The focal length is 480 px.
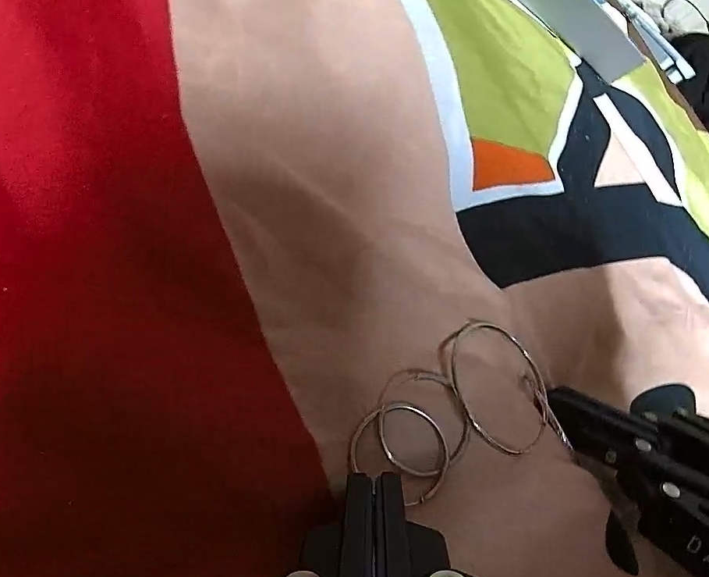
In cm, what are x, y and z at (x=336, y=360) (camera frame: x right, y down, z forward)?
(-0.5, 2.1, 13.7)

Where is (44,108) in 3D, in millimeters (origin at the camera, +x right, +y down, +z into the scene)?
(-78, -49, 98)

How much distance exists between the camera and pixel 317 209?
15.3 centimetres

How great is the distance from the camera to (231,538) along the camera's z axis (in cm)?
9.1

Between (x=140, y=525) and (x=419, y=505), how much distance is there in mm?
74

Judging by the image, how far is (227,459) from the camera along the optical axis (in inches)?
3.97

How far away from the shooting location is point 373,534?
92 millimetres

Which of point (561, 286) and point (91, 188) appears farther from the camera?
point (561, 286)

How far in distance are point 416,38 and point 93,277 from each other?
148mm

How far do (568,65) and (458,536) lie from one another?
23.9 centimetres

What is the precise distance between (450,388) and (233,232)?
0.081 metres

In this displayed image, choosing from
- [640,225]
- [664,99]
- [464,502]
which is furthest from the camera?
[664,99]

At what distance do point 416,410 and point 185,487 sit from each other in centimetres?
7.1

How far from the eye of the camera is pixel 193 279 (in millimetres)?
120

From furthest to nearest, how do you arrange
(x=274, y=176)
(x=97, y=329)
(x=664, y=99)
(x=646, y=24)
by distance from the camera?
(x=646, y=24), (x=664, y=99), (x=274, y=176), (x=97, y=329)

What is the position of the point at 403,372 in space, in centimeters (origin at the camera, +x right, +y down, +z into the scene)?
(1.5, 2.5, 14.3)

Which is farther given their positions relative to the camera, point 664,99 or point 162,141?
point 664,99

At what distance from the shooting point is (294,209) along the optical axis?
147 mm

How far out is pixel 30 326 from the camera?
0.086m

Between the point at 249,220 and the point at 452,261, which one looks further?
the point at 452,261

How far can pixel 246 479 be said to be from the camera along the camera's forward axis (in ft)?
0.329

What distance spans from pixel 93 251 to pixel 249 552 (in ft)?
0.260

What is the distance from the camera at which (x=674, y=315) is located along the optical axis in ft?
0.857
